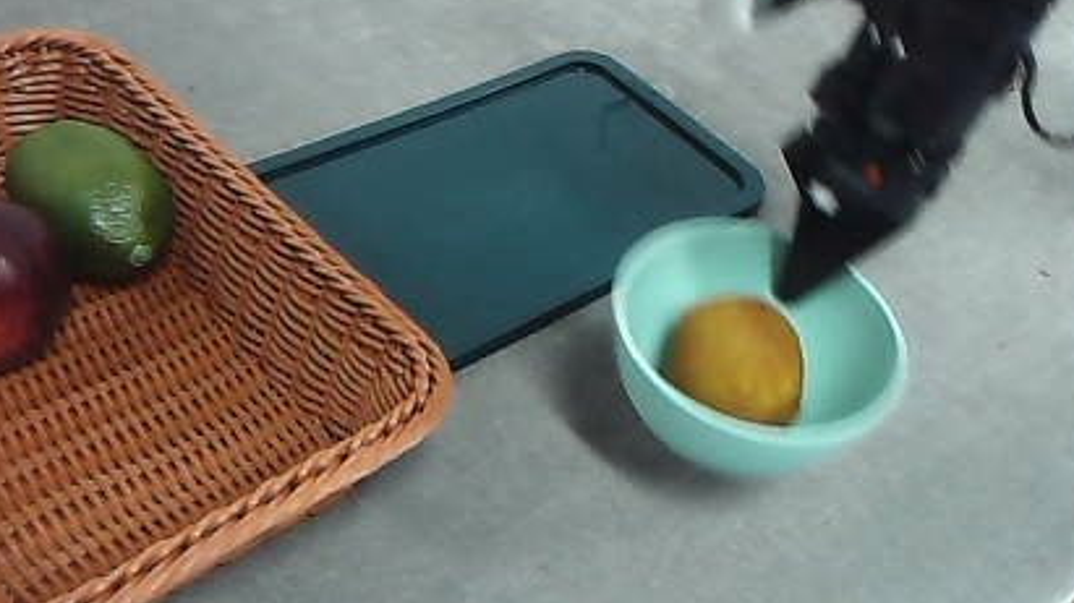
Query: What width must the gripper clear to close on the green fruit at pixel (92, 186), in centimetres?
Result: 4.7 centimetres
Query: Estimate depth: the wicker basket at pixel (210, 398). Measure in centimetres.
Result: 48.8 centimetres
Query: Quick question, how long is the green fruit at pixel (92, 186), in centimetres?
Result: 7.2 centimetres
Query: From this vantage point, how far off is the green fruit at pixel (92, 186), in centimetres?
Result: 48.4 centimetres
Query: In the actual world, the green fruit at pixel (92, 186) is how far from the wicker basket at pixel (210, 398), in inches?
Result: 3.8 inches
